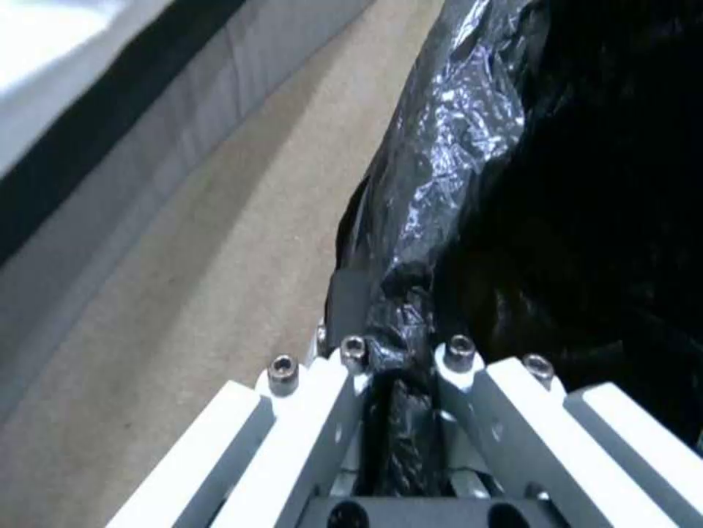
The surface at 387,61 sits 81.0 cm from the camera.
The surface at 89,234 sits 47.0 cm from the camera.
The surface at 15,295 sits 40.3 cm from the camera.
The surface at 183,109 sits 54.9 cm from the camera.
